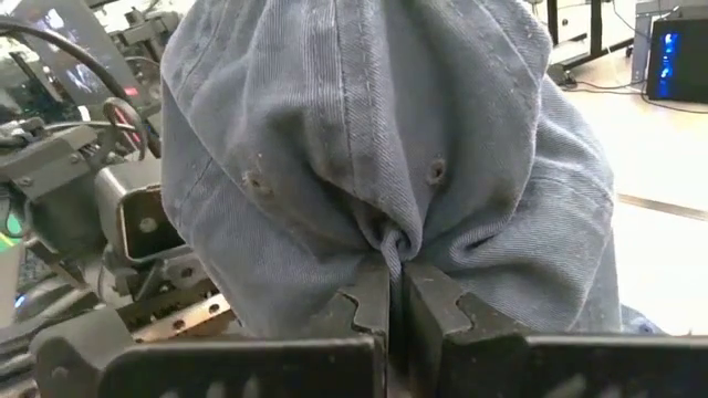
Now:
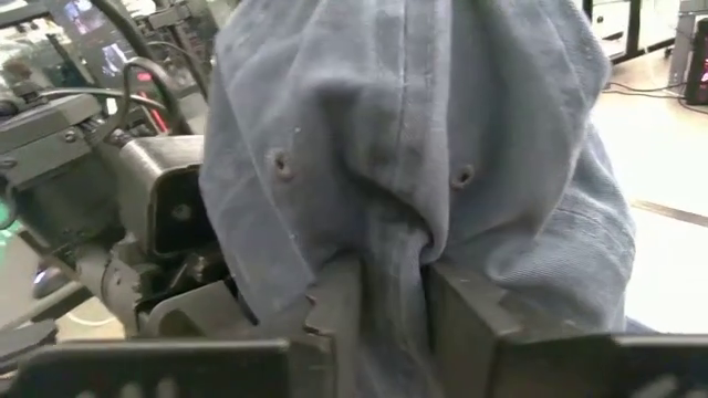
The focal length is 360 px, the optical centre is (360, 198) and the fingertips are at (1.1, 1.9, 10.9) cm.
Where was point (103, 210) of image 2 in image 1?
[95, 222]
